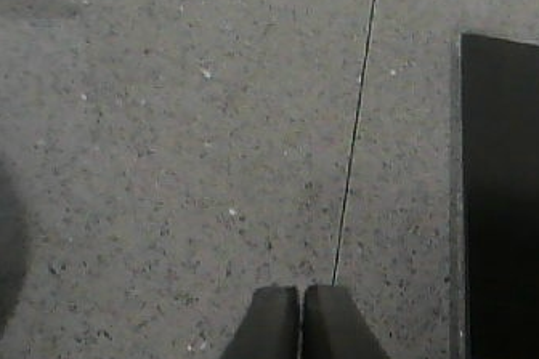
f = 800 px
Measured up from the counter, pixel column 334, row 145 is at 0.0 cm.
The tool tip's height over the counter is 17.6 cm.
